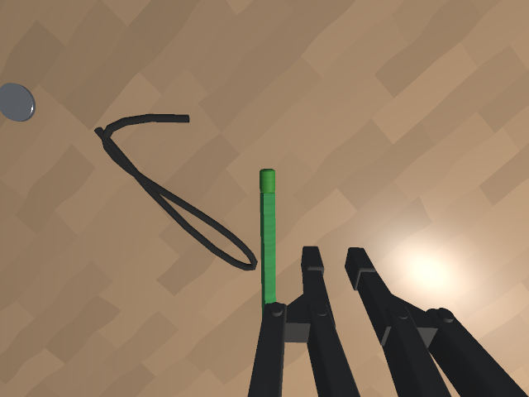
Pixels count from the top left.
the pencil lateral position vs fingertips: 32 mm to the left.
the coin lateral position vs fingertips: 169 mm to the left.
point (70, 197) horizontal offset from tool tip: 149 mm to the left.
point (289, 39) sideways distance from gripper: 22 mm to the left.
